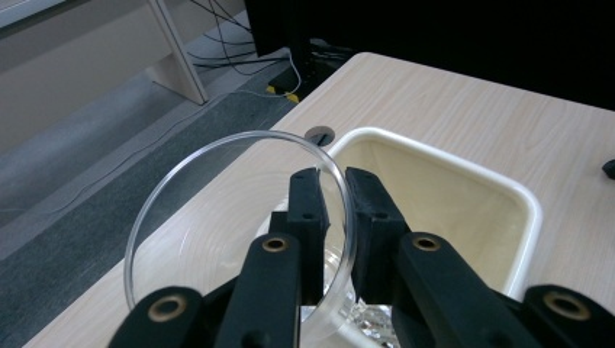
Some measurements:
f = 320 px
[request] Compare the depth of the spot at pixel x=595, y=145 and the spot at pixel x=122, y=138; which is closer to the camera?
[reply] the spot at pixel x=595, y=145
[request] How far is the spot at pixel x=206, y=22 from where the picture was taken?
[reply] 165 cm
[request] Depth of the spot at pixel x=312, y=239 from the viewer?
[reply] 8 cm
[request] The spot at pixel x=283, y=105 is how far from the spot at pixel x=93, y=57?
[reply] 85 cm
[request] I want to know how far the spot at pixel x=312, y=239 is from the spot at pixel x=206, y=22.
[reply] 185 cm
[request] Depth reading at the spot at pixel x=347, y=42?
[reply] 153 cm
